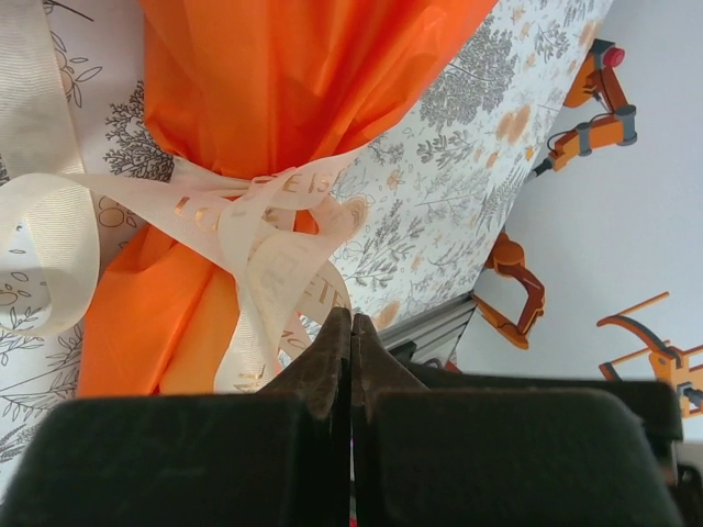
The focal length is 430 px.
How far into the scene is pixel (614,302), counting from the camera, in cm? Pixel (614,302) sits about 62.6 cm away.
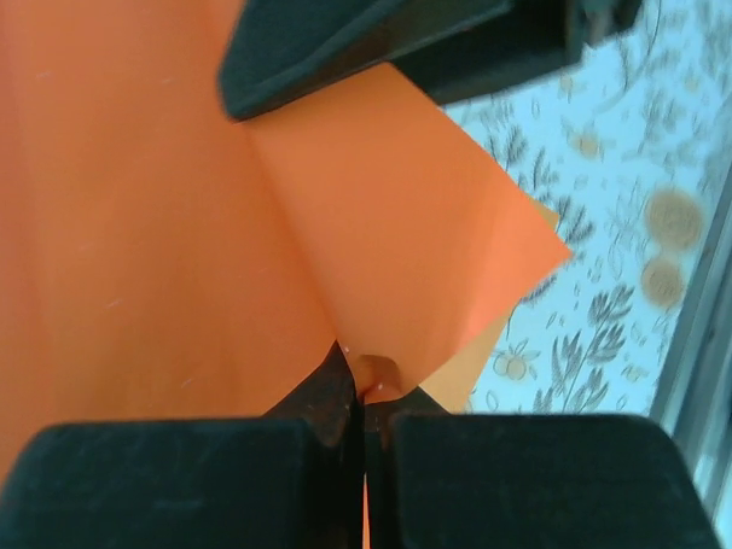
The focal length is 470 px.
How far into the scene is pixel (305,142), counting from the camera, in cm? Pixel (305,142) sits about 11.3 cm away.
